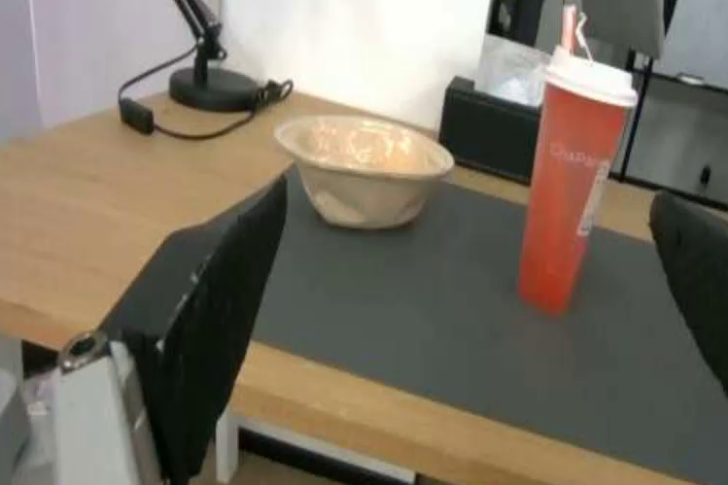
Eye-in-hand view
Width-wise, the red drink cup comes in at three inches.
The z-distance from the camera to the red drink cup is seventeen inches.
